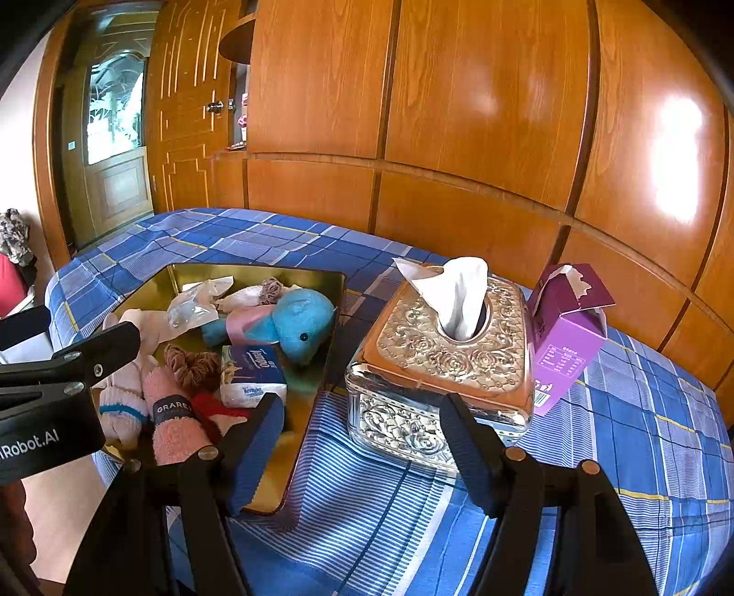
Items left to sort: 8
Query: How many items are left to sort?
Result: There are 8 items left to sort.
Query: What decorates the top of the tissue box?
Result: The top of the tissue box has a raised floral design.
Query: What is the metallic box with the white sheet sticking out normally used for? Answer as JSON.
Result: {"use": "holding and dispensing tissues"}
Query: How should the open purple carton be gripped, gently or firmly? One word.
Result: Gently
Query: am i right that the ornate tissue box at pixel [440, 362] is further from camera than the point at [317, 409]
Write 1 for yes and 0 for no.
Result: 0
Query: Where along the depth axis is the pink fuzzy sock roll at pixel [172, 426], counting from the camera (millimeters)? Roughly is fine.
Result: That's 160mm.
